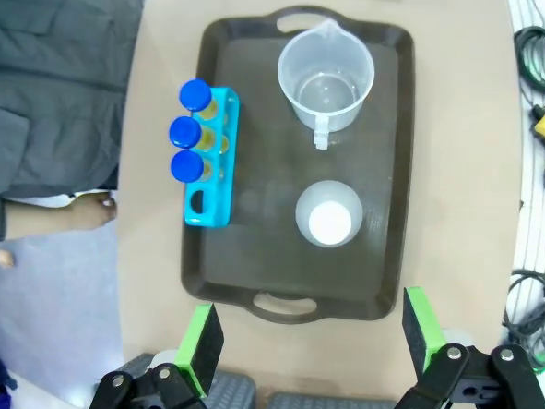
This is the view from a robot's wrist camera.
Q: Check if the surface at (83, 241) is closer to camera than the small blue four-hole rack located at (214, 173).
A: No.
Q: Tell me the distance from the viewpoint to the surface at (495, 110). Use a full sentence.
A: Along the camera's viewing axis, the surface at (495, 110) is 38.9 cm out.
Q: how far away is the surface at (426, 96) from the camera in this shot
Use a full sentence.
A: The surface at (426, 96) is at a depth of 40.6 cm.
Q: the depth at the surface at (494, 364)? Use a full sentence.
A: The camera sees the surface at (494, 364) at a depth of 7.6 cm.
